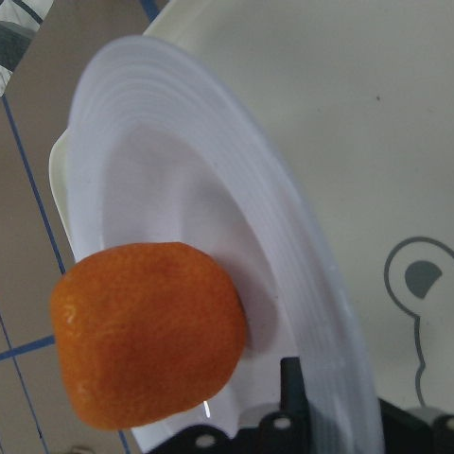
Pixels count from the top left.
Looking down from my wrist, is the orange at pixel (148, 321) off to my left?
Yes.

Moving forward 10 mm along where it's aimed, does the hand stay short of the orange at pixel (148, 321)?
Yes.

